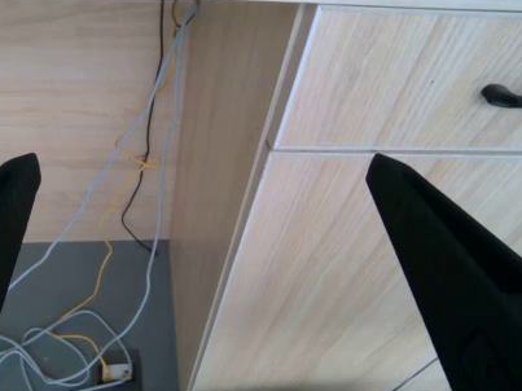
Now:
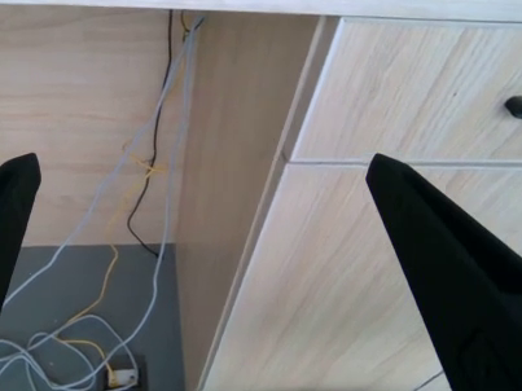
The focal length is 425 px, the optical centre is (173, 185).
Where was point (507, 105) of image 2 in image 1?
[483, 93]
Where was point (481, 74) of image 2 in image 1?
[457, 62]
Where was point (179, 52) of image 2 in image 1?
[170, 47]
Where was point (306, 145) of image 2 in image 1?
[288, 133]
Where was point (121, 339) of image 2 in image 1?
[114, 334]
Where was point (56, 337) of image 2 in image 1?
[50, 332]
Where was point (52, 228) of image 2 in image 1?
[45, 224]
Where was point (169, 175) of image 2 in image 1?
[162, 171]
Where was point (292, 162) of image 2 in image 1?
[275, 150]
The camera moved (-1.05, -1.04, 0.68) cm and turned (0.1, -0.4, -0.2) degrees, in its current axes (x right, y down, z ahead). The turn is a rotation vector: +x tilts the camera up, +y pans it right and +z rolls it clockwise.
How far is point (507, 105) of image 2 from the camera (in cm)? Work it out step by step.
In image 1: (483, 93)
Lens distortion: too large to triangulate
Estimated depth ≈ 34.0 cm
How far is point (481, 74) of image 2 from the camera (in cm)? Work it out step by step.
In image 1: (457, 62)
Lens distortion: too large to triangulate
Estimated depth ≈ 31.8 cm
